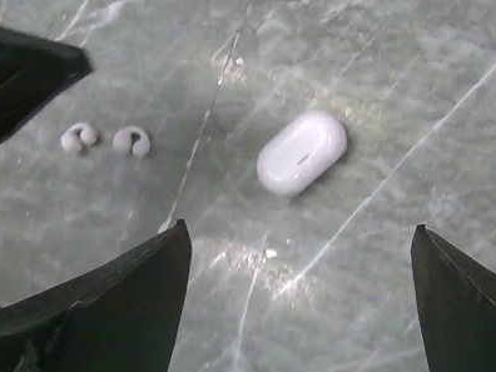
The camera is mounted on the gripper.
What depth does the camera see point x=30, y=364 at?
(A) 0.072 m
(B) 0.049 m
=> A
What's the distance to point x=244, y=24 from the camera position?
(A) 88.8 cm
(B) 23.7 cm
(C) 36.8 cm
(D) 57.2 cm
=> C
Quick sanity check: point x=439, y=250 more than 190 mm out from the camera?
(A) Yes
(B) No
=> B
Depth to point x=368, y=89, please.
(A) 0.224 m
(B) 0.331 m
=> B
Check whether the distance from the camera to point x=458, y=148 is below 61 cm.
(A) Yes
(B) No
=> A
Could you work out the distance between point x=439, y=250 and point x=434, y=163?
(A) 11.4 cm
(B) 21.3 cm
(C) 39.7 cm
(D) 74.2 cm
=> B
